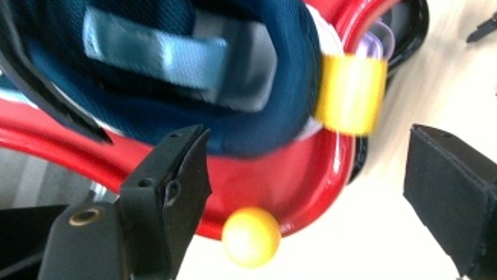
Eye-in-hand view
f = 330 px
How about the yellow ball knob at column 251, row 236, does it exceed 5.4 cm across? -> no
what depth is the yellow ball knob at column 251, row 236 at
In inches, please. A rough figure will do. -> 6 in.
